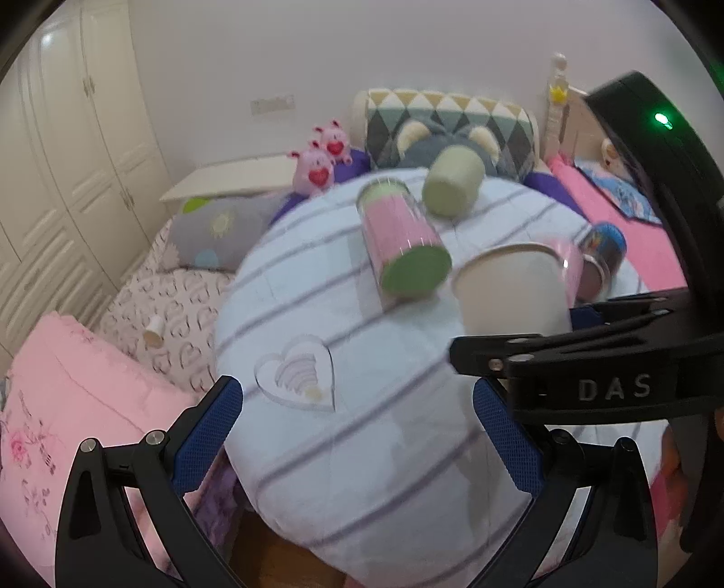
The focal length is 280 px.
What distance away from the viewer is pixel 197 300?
89.0cm

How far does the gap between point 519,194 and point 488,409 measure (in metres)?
0.44

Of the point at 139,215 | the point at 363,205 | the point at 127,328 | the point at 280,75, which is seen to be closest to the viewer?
the point at 363,205

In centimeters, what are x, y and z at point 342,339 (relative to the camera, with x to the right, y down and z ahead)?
(-1.1, 3.5, 23.0)

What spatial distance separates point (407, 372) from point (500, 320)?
0.328ft

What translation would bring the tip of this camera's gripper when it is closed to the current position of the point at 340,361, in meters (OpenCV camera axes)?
(-0.012, 0.015, 0.086)

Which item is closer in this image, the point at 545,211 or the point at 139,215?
the point at 545,211

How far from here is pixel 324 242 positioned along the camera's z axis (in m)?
0.33

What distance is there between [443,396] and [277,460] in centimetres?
12.8

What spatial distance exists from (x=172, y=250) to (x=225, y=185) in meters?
0.39

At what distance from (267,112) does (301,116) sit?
19.1 centimetres

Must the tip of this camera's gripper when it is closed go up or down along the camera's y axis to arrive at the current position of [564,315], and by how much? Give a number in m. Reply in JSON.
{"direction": "up", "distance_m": 0.026}

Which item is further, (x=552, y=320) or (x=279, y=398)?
(x=279, y=398)

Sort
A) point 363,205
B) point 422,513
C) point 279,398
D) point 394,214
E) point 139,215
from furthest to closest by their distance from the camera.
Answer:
point 139,215 > point 363,205 > point 394,214 > point 279,398 > point 422,513

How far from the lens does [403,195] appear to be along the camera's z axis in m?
0.27

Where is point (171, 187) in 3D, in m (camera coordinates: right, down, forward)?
(-1.312, -0.781, 1.548)

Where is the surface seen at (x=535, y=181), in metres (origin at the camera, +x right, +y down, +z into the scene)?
(0.629, -0.406, 0.767)

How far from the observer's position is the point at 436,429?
0.17m

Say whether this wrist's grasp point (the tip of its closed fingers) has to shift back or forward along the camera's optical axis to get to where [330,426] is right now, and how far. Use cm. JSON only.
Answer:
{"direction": "forward", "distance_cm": 4.9}

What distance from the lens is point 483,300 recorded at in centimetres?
13.1

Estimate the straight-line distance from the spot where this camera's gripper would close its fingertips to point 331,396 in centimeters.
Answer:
7.8

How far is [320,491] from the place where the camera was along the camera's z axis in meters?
0.15

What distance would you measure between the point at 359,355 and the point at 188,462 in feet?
0.55

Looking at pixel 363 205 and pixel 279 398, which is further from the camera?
pixel 363 205

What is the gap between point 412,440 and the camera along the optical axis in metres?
0.17

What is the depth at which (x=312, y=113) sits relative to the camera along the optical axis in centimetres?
111.4

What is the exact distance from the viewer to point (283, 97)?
3.495 feet
